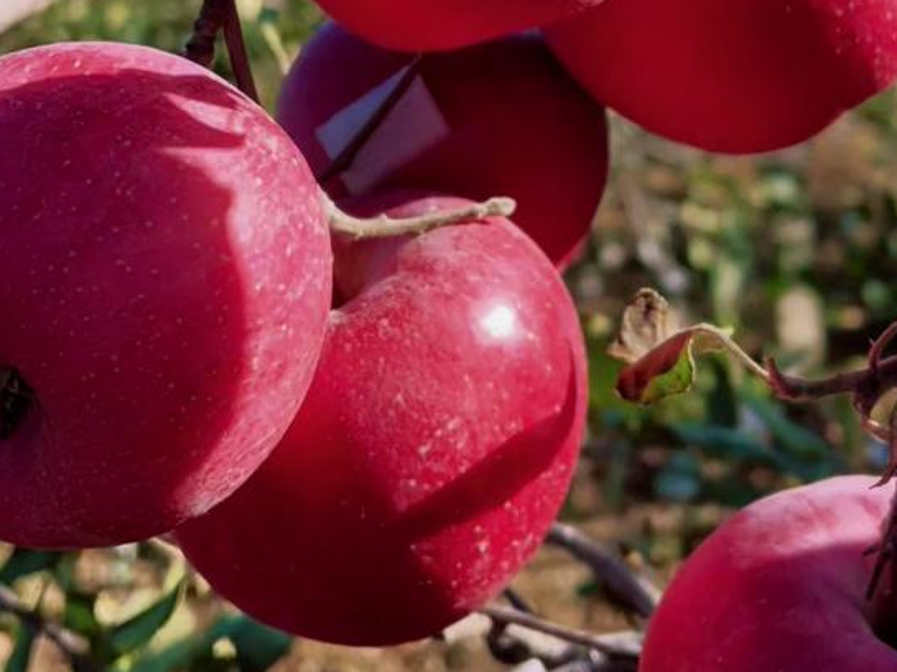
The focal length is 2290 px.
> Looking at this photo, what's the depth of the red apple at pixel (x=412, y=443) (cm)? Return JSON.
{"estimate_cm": 44.9}
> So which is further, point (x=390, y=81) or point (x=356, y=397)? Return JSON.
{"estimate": "point (x=390, y=81)"}
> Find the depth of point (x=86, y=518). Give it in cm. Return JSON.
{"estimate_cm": 38.8}
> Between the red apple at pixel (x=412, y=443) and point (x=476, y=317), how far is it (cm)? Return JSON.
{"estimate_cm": 3.1}
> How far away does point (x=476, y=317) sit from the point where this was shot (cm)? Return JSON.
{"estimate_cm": 46.4}
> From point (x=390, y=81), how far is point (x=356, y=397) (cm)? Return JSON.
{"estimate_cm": 11.0}
